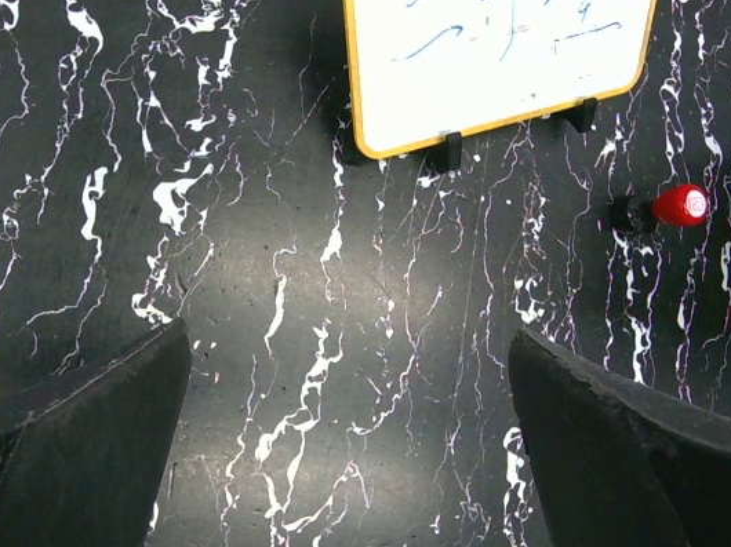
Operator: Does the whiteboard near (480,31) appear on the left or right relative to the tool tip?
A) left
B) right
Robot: B
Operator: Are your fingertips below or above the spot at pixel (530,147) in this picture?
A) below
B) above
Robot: A
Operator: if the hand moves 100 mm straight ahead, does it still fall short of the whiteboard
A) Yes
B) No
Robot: A
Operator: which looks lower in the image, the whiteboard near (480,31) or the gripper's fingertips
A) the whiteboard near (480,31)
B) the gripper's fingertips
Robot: B
